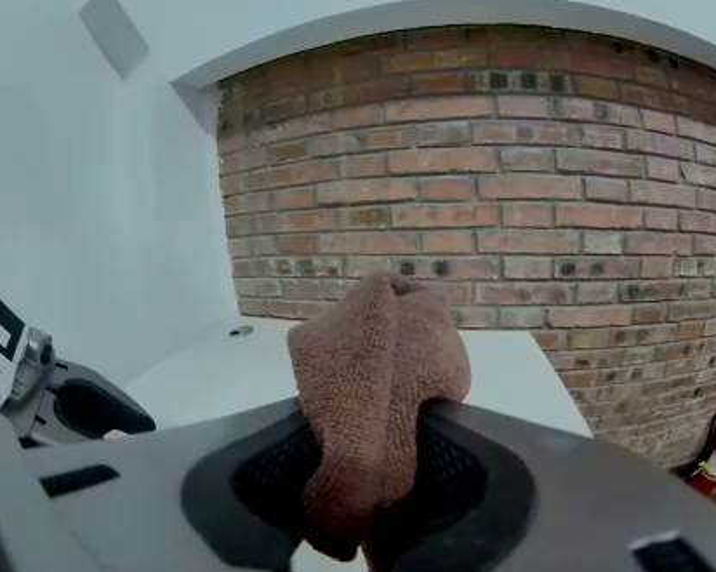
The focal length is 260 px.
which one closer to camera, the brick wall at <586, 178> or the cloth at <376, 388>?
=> cloth
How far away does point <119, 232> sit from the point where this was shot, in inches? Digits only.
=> 17.7
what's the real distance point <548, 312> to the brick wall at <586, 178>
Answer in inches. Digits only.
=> 12.5
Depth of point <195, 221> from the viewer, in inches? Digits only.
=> 25.1
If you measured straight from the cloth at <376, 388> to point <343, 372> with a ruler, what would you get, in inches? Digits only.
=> 0.5
